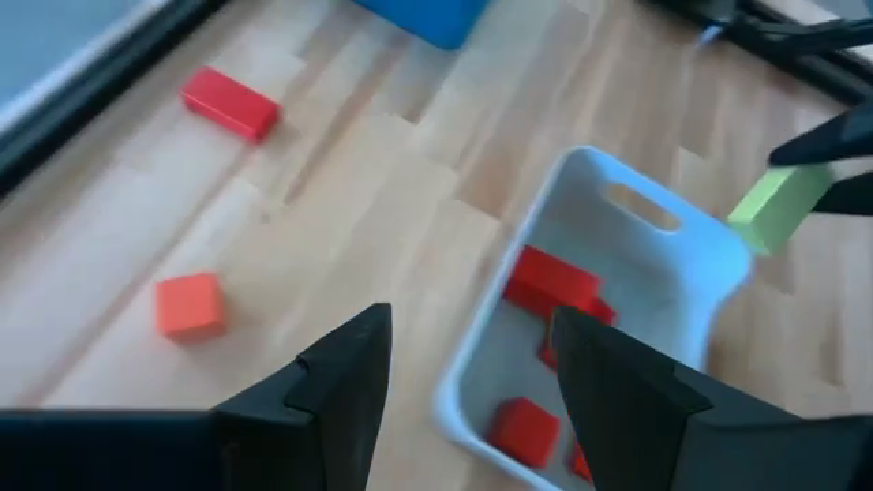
1. If a sideways scanning beam hits the orange block near (188, 302) after the orange-red block near (550, 284), is it travelling toward the right or left?
Left
2. Camera's view: is rightward or leftward the way to push the orange block near (188, 302) so it ends up touching the orange-red block near (550, 284)?
Rightward
